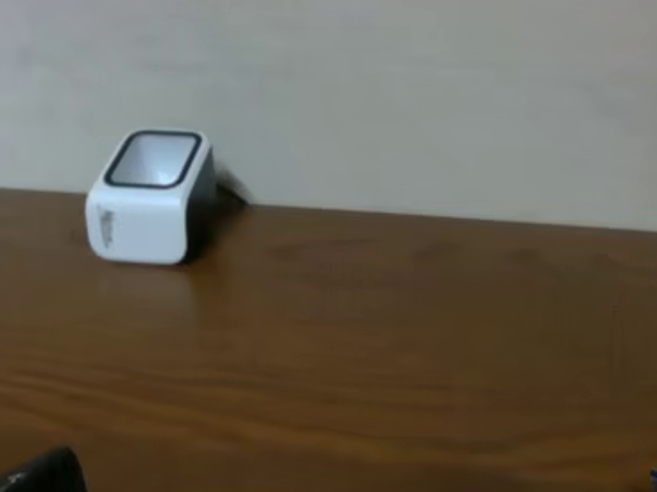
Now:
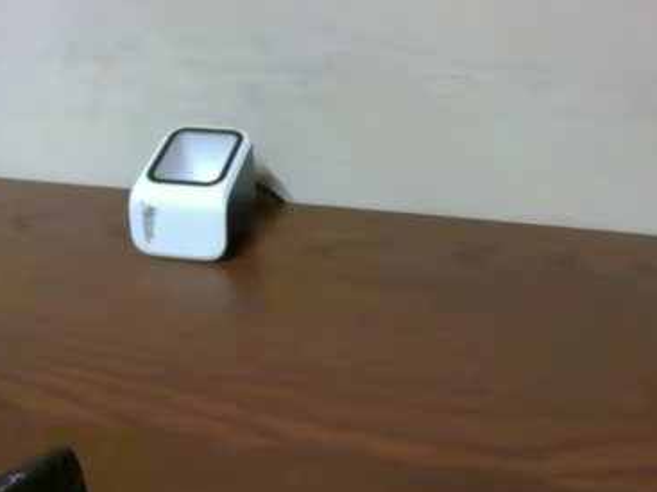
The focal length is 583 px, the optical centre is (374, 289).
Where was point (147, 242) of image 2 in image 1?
[106, 247]
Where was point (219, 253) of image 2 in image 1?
[180, 257]
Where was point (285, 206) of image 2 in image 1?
[248, 208]
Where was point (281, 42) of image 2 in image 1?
[238, 43]
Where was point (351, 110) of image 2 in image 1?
[310, 110]
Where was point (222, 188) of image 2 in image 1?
[181, 191]
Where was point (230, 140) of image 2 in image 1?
[188, 142]
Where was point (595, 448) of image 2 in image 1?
[553, 439]
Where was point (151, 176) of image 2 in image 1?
[108, 180]
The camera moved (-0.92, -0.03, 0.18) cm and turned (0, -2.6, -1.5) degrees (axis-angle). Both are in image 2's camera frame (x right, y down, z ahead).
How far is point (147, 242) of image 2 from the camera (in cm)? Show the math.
Match in image 1: (106, 247)
Lens distortion: small
With the camera's turn undone = (106, 247) rotated by (0, 2.6, 1.5) degrees = (139, 241)
Disparity in x = 139 - 147 = -8 px, too small to triangulate
Depth by eye: about 48.4 cm
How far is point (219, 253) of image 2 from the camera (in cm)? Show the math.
Match in image 1: (180, 257)
Lens distortion: small
With the camera's turn undone = (180, 257) rotated by (0, 2.6, 1.5) degrees = (210, 253)
Disparity in x = 210 - 219 = -9 px, too small to triangulate
Depth by eye: about 47.5 cm
